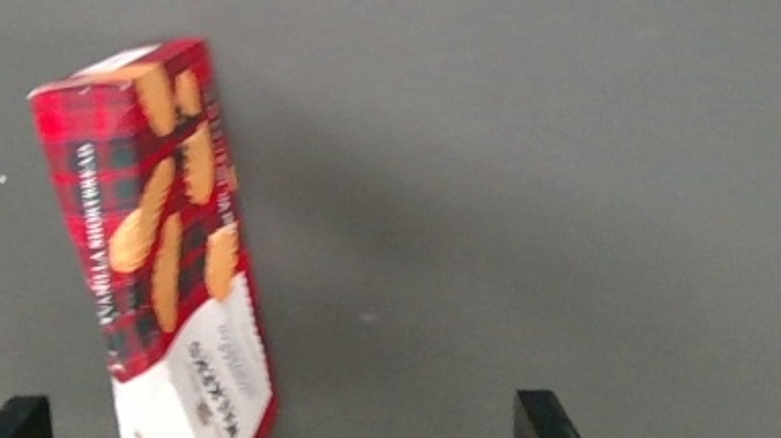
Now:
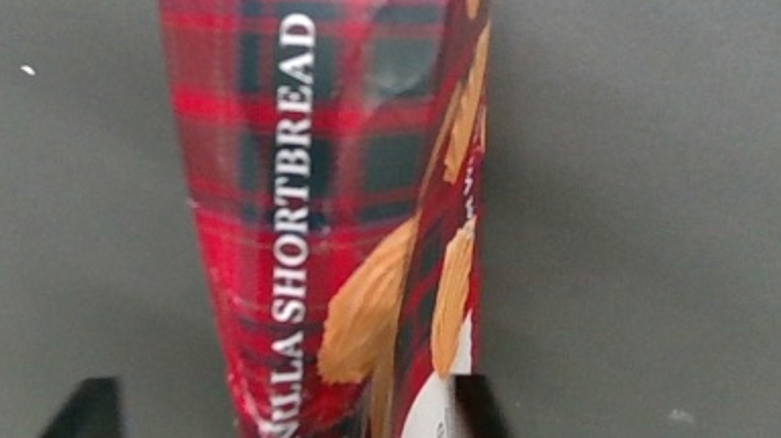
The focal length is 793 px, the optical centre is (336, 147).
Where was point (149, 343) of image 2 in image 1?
[86, 321]
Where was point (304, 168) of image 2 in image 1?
[93, 194]
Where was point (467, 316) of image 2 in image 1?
[240, 274]
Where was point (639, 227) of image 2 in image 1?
[320, 215]
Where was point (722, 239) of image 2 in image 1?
[362, 216]
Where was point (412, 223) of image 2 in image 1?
[142, 209]
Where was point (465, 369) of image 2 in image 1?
[248, 304]
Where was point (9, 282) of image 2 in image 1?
[4, 297]
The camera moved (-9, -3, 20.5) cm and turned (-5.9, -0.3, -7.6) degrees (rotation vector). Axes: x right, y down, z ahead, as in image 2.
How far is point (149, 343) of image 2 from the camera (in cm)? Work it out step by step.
Same point in image 1: (86, 321)
Lens distortion: small
Without the rotation = (86, 321) rotated by (5.9, 0.3, 7.6) degrees = (79, 204)
Disparity in y = 204 - 343 = -139 px
Pixels from centre = 204 - 147 = 57 px
Depth = (focal length · move down - pixels from centre · move ahead) / disparity = (793 · (-3) - 57 · 20.5) / (-139) = (-2379 - 1168.5) / (-139) = -3547.5 / (-139) = 25.5 cm
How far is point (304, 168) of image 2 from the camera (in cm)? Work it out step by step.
Same point in image 1: (93, 194)
Lens distortion: small
Without the rotation = (93, 194) rotated by (5.9, 0.3, 7.6) degrees = (99, 80)
Disparity in x = 99 - 304 = -205 px
Pixels from centre = 99 - 336 = -237 px
Depth = (focal length · move right - pixels from centre · move ahead) / disparity = (793 · (-9) - (-237) · 20.5) / (-205) = (-7137 - (-4858.5)) / (-205) = -2278.5 / (-205) = 11.1 cm
